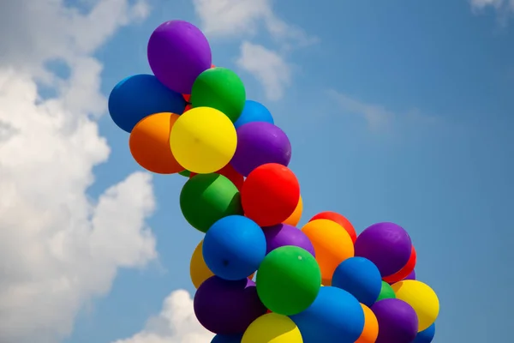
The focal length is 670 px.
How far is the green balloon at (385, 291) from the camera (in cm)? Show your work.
Edge pixels: (382, 280), (382, 299)
True span ~ 23.6 cm
Apparent span = 299 - 280 = 19 px
Depth = focal length * true span / apparent span = 670 * 23.6 / 19 = 832.2 cm
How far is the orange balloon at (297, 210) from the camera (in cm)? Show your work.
Edge pixels: (300, 195), (282, 223)
True span ~ 39.1 cm
Apparent span = sqrt((300 - 282)**2 + (223 - 195)**2) = 33 px
Depth = focal length * true span / apparent span = 670 * 39.1 / 33 = 793.8 cm
